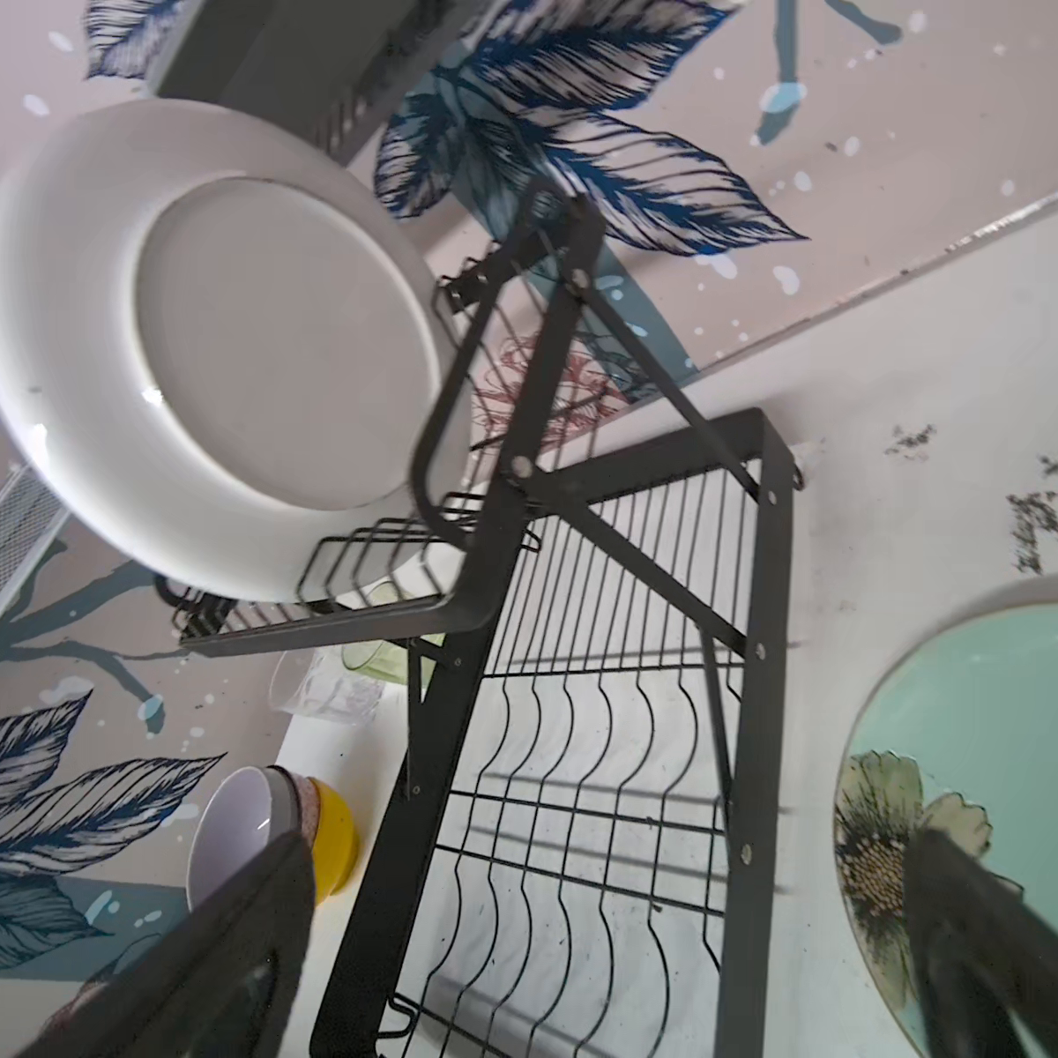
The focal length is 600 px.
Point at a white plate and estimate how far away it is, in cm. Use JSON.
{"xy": [216, 350], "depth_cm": 23.1}
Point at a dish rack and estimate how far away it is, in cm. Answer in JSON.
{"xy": [562, 912], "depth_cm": 37.4}
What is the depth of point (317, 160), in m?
0.28
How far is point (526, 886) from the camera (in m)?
0.41
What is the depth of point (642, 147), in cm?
45.6
